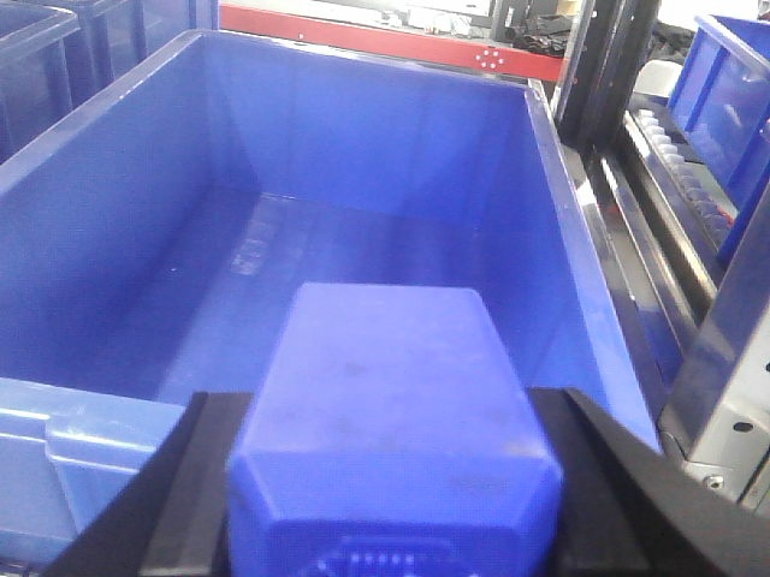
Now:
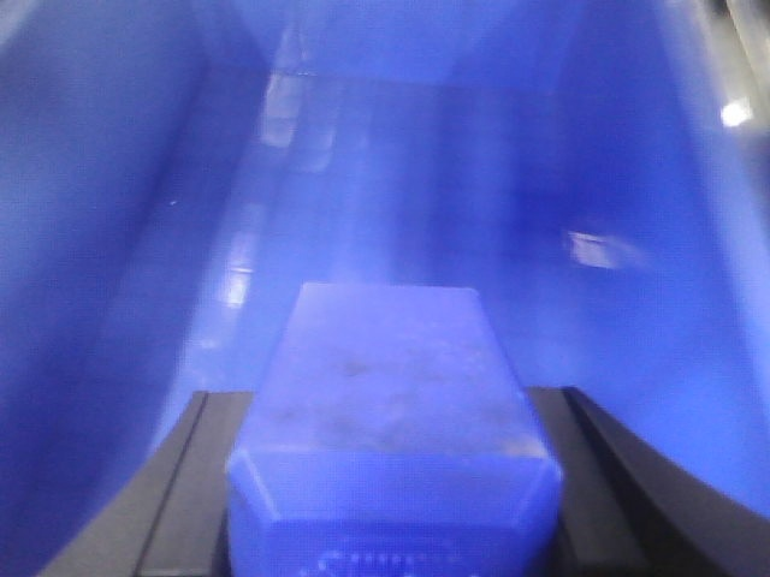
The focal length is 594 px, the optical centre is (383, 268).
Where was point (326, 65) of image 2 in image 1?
[306, 192]
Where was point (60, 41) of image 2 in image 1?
[129, 127]
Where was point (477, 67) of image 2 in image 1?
[420, 204]
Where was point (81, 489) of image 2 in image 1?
hidden
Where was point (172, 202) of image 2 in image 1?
[173, 269]
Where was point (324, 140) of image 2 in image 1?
[299, 240]
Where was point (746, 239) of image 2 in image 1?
[584, 259]
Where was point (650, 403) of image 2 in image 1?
hidden
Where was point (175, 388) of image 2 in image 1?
[160, 396]
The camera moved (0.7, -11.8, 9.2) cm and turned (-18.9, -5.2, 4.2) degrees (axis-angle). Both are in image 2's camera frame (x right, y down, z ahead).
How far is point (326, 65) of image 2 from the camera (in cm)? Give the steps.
In image 1: (306, 192)
Lens distortion: small
With the camera's turn undone = (306, 192) rotated by (18.9, 5.2, -4.2) degrees = (342, -18)
Shift in y = -18 − 65 = -83 px
Pixels from centre = -18 − 268 = -286 px
Depth = (focal length × move down − pixels from centre × move ahead) ÷ shift = (594 × (-11.8) − (-286) × 9.2) ÷ (-83) = (-7009.2 − (-2631.2)) ÷ (-83) = -4378 ÷ (-83) = 52.7 cm
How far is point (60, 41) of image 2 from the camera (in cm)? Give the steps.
In image 1: (129, 127)
Lens distortion: small
With the camera's turn undone = (129, 127) rotated by (18.9, 5.2, -4.2) degrees = (142, -76)
Shift in y = -76 − 41 = -117 px
Pixels from centre = -76 − 268 = -344 px
Depth = (focal length × move down − pixels from centre × move ahead) ÷ shift = (594 × (-11.8) − (-344) × 9.2) ÷ (-117) = (-7009.2 − (-3164.8)) ÷ (-117) = -3844.4 ÷ (-117) = 32.9 cm
